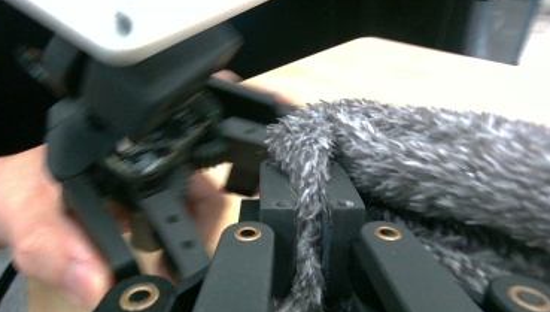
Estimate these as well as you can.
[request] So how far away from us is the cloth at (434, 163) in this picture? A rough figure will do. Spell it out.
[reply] nine centimetres
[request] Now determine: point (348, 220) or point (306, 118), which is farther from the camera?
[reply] point (306, 118)
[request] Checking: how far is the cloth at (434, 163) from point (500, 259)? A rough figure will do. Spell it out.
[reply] three centimetres
